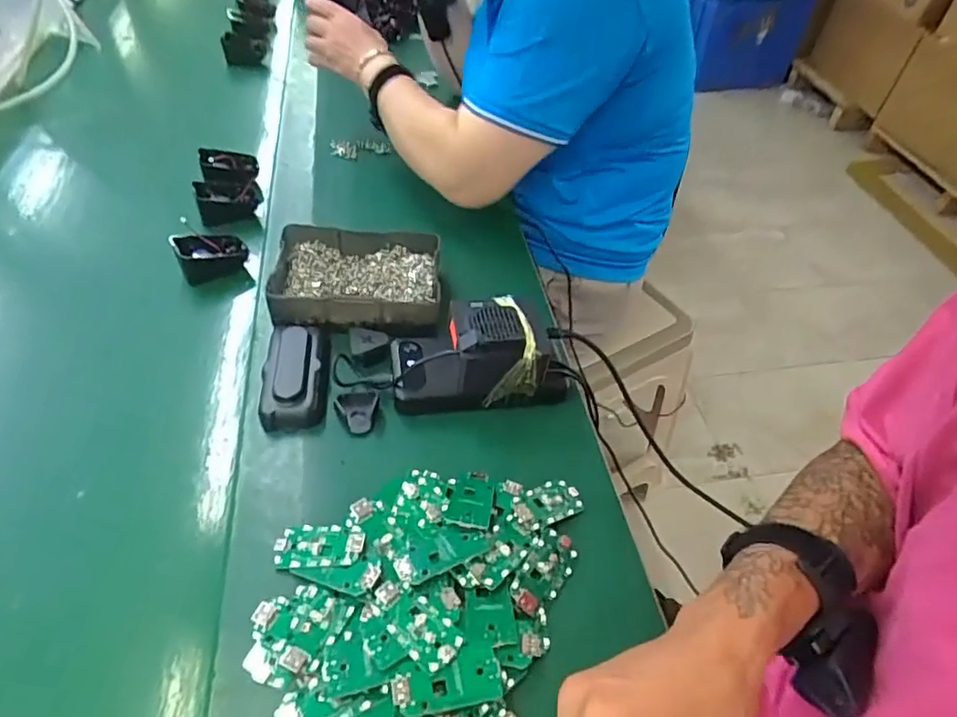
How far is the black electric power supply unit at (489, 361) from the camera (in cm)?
50.3
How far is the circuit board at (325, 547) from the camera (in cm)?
40.7
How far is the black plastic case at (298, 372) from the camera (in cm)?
51.0
